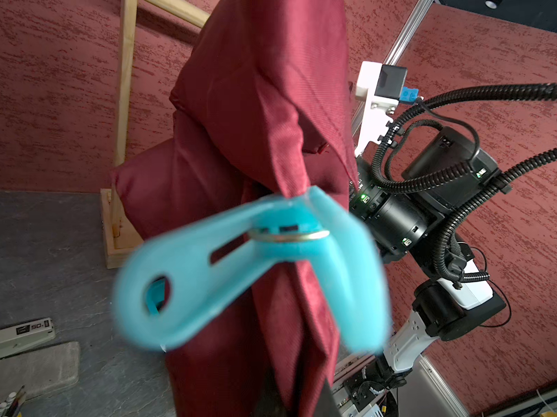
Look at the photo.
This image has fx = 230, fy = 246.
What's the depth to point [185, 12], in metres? The camera is 0.437 m from point [185, 12].
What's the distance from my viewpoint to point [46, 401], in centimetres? Point [46, 401] sits about 42.3 cm away.
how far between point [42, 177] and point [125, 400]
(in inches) About 24.0 in apart.
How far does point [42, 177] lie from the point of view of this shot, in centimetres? About 70.0 cm.
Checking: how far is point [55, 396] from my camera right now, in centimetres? 43.0 cm from the camera.
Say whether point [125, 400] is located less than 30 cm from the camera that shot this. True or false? false
